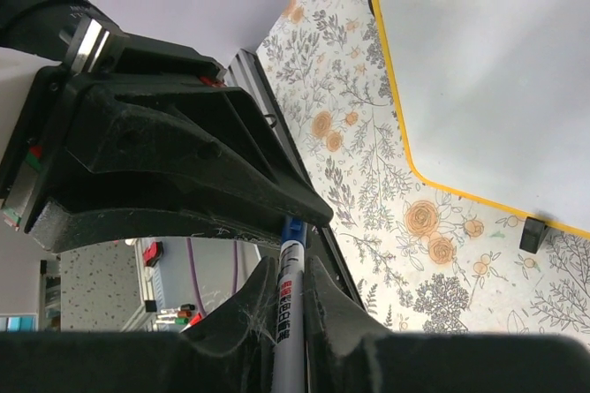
Which way, and how far, should the hand shift sideways to be centered on the whiteboard at pixel (526, 79), in cm? Answer in JSON. Count left as positive.
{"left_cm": -15.0}
Estimate the straight-line distance from the gripper tips to the marker at pixel (290, 273). [cm] Answer in JSON.
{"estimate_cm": 1.0}
would 30 centimetres of forward travel leave the gripper short of the whiteboard at pixel (526, 79)
Answer in JSON.
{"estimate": false}
